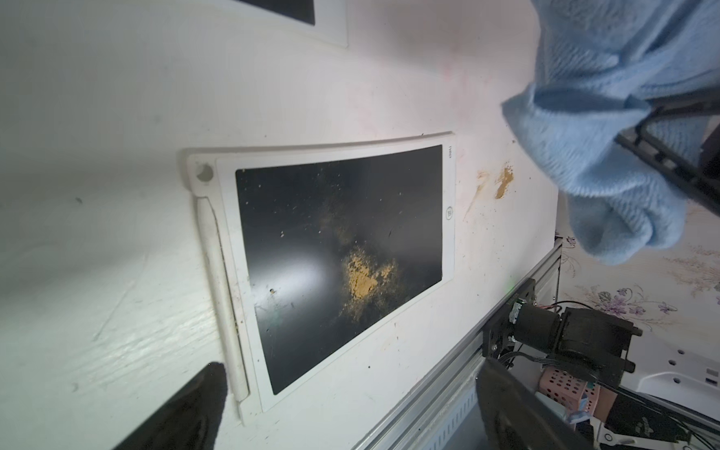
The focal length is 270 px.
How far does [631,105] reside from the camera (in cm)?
12.1

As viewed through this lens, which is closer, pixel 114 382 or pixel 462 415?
pixel 114 382

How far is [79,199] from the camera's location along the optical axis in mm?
111

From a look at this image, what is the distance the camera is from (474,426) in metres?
0.454

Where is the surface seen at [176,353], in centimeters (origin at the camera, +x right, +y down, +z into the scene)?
(-9.8, 6.4, 14.5)

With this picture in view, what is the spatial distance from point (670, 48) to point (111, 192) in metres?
0.236

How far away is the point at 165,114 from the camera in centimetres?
12.6

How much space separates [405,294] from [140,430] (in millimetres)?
233

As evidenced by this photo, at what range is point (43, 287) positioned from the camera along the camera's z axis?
4.26 inches

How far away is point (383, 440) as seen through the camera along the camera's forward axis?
289 millimetres

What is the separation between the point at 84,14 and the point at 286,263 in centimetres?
14.1

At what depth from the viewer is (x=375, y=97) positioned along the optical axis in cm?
21.1

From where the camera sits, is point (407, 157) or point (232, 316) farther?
point (407, 157)

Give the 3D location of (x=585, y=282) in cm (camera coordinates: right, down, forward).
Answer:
(54.8, 12.9, 68.3)

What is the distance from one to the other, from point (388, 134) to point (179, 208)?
0.523ft

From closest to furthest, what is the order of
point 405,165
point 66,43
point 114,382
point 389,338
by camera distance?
point 66,43, point 114,382, point 405,165, point 389,338

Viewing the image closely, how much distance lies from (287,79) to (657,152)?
0.206 m

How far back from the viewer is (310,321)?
0.661 ft

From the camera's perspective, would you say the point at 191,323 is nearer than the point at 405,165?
Yes

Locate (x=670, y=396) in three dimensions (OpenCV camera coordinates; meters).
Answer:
(0.369, 0.190, 0.339)

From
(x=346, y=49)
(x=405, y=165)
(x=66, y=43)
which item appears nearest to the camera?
(x=66, y=43)

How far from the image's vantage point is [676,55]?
115 mm

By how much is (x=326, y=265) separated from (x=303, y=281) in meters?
0.020
